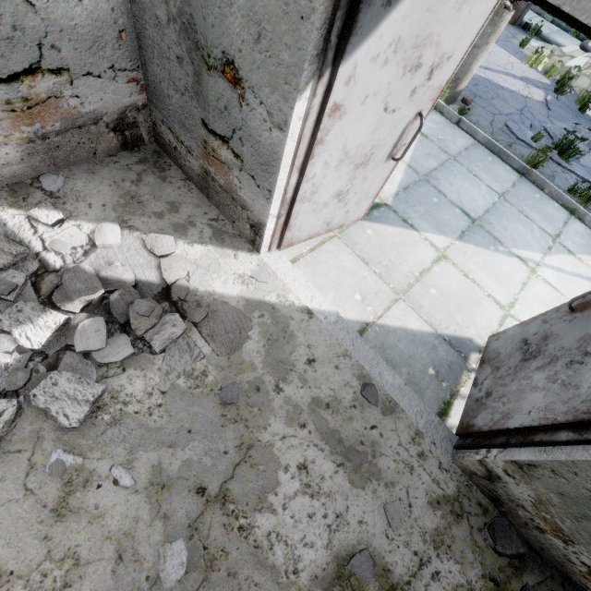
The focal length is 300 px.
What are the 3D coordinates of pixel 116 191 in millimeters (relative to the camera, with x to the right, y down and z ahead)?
(-1711, -995, 2830)

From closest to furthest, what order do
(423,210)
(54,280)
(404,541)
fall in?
(404,541) → (54,280) → (423,210)

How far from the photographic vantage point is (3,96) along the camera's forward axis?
2.16 meters

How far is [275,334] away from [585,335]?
7.26 feet

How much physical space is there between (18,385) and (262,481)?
1.70 meters

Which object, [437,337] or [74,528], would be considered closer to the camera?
[74,528]

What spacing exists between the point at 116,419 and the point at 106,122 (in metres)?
2.64

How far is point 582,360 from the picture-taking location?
1.91 m

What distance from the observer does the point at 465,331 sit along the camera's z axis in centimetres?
319

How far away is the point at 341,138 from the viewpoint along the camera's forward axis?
2.06 metres

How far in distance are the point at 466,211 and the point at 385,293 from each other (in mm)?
2197

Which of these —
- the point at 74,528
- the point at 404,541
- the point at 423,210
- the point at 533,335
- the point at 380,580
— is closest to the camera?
the point at 74,528

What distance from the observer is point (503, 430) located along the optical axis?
2094mm

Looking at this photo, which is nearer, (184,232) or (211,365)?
(211,365)

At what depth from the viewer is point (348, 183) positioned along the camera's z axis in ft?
8.60

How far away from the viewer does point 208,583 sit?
5.60ft

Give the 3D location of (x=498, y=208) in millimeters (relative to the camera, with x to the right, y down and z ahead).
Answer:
(3076, -1324, 4484)

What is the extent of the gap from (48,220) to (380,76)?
2.75 meters

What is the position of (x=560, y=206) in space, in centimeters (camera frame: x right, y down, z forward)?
(447, -150, 498)

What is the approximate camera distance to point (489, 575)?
81.3 inches

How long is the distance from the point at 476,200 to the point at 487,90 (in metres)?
4.17

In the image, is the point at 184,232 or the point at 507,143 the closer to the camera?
the point at 184,232

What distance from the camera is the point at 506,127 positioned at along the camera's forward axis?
595cm
